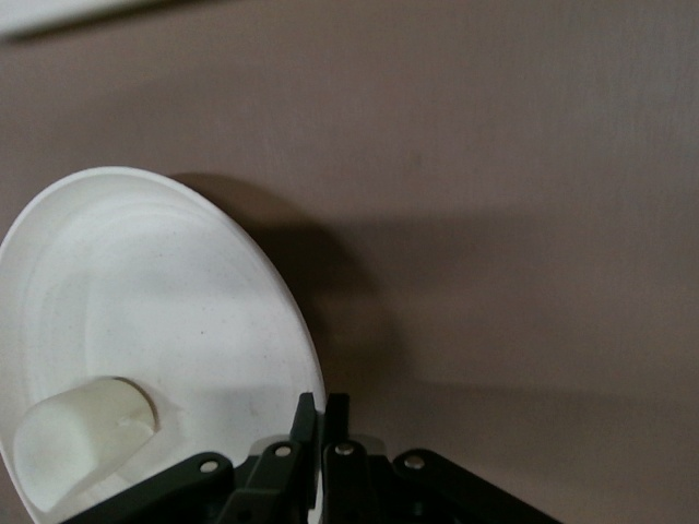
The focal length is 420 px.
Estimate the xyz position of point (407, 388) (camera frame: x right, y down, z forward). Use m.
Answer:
(0.023, 0.051, 0.173)

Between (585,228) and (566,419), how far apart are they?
0.233 feet

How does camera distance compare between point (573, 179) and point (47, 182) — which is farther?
point (47, 182)

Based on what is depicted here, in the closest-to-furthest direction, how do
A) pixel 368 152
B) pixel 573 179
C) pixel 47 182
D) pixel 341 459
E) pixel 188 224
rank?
pixel 341 459, pixel 573 179, pixel 368 152, pixel 188 224, pixel 47 182

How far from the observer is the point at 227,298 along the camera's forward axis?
7.39 inches

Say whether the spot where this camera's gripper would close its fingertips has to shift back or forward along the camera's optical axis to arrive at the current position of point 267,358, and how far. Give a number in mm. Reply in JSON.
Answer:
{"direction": "forward", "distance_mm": 21}

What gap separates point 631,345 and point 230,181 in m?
0.17

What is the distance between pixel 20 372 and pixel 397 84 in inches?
9.47

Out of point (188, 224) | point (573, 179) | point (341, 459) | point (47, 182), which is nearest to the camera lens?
point (341, 459)

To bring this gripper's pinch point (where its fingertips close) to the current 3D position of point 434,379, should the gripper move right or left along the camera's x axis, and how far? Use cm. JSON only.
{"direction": "right", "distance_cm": 4.4}

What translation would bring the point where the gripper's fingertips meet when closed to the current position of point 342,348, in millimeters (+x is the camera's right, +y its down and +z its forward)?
(7, -24, 16)

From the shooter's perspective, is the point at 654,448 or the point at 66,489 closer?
the point at 654,448

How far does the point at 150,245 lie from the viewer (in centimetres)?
19.6

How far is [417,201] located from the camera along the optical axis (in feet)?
0.52

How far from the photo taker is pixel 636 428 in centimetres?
14.8

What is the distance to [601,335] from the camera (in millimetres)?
147

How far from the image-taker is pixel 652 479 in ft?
0.49

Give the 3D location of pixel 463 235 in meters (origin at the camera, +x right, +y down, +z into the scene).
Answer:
(0.041, -0.011, 0.156)

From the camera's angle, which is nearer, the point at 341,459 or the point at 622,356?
the point at 341,459

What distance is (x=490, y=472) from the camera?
16.9 centimetres

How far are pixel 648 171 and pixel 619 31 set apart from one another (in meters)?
0.04

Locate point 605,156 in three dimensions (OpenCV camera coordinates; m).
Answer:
(0.083, -0.035, 0.136)

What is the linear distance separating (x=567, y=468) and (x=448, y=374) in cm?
5.6

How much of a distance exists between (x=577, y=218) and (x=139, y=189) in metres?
0.17

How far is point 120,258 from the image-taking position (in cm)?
20.2

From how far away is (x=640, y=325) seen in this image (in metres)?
0.14

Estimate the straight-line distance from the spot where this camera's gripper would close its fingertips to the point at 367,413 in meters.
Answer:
0.03
